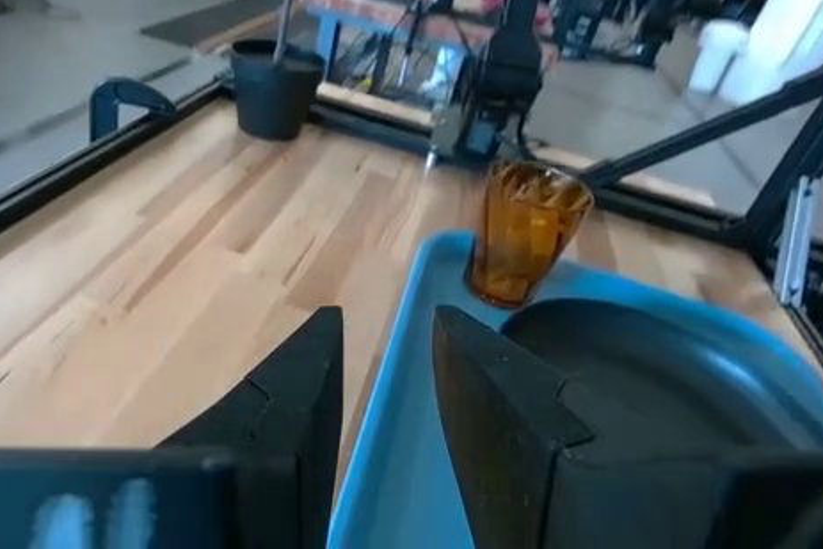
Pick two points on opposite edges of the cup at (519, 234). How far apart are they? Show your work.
Real size ≈ 7.2 cm
Opposite edges: (480, 226), (565, 245)
Apparent size = sqrt((565 - 480)^2 + (245 - 226)^2) = 87 px
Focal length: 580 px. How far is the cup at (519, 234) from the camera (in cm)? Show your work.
Distance from the camera = focal length * real size / apparent size = 580 * 7.2 / 87 = 48.0 cm
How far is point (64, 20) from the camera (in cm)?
359.7
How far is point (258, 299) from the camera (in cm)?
46.9
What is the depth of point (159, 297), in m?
0.448
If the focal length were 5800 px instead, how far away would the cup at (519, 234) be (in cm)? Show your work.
Distance from the camera = focal length * real size / apparent size = 5800 * 7.2 / 87 = 480.0 cm
